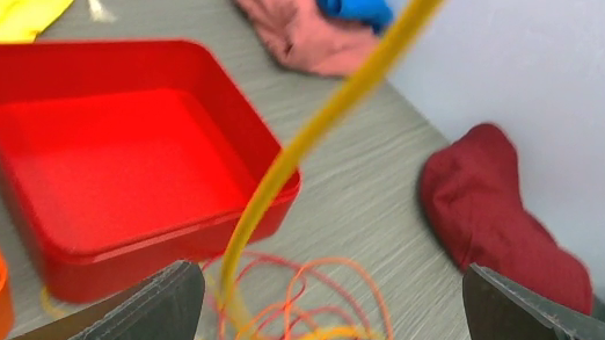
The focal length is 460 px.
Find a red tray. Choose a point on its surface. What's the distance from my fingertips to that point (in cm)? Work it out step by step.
Where the fingertips would meet: pixel (332, 278), depth ≈ 14.9 cm
Red tray: pixel (129, 153), depth ≈ 36.9 cm
Forward = object depth − fingertip depth = 36.9 − 14.9 = 22.0 cm
Right of the fingertips ≈ -17.1 cm
Down from the fingertips ≈ -7.4 cm
Total distance = √(forward² + right² + down²) = √(22.0² + (-17.1)² + (-7.4)²) = 28.8 cm
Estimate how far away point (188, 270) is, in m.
0.137
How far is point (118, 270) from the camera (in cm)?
27.8
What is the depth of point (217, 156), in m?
0.410
